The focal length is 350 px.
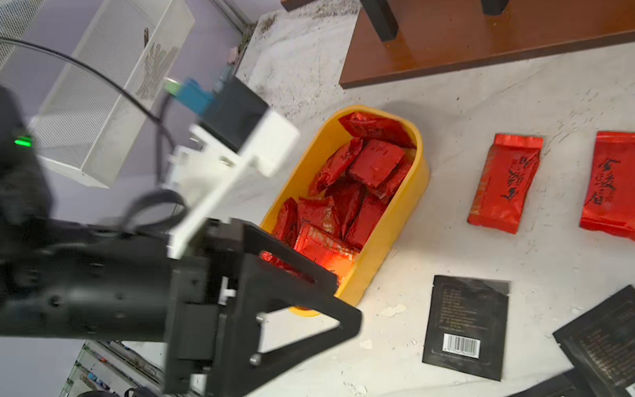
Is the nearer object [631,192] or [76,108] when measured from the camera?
[631,192]

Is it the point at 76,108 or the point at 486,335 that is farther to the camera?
the point at 76,108

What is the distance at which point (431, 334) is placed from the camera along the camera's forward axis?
0.35 meters

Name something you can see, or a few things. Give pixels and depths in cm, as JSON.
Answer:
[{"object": "storage box", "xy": [394, 225], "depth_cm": 39.2}]

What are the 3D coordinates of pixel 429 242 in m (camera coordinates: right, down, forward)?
(0.133, 0.049, 0.398)

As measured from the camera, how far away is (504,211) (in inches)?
13.72

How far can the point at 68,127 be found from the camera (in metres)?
0.64

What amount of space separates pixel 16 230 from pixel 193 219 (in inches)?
2.56

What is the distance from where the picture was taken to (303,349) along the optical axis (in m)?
0.19

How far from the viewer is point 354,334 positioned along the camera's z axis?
0.664 feet

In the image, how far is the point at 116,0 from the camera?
0.70 meters

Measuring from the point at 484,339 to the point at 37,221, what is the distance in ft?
1.12

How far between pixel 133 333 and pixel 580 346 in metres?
0.34

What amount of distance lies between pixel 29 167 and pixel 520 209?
0.37 metres

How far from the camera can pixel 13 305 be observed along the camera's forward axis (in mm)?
176

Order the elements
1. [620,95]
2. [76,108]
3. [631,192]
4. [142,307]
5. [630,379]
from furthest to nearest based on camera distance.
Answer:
[76,108]
[620,95]
[631,192]
[630,379]
[142,307]

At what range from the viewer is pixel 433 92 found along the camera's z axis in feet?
1.59

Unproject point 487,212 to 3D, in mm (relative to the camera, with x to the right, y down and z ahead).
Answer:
(185, 13, 360)
